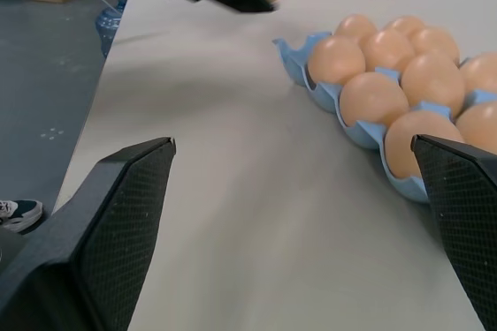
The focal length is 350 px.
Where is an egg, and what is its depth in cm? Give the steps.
Location: (372, 98)
Edge pixels: (340, 99), (406, 99)
Apparent size = 406 - 340 = 66 px
Physical size ~ 4.0 cm
Distance = focal length * physical size / apparent size = 350 * 4.0 / 66 = 21.2 cm
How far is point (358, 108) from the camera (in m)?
0.21
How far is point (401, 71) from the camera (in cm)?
25.8
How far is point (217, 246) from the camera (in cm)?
17.3
